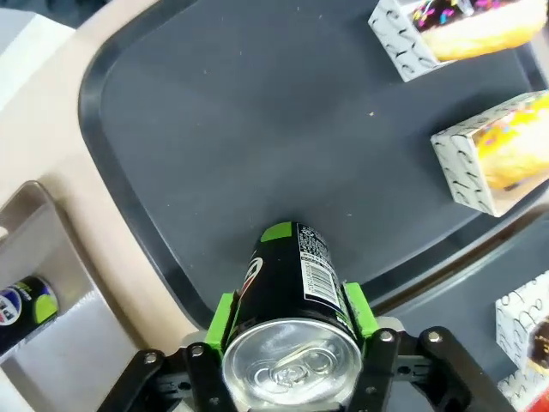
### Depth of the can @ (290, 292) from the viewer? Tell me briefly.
Seen from the camera, the can @ (290, 292) lies at a depth of 11 centimeters.

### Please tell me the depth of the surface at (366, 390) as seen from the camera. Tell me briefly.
The depth of the surface at (366, 390) is 7 centimeters.

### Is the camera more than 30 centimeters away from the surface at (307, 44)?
no

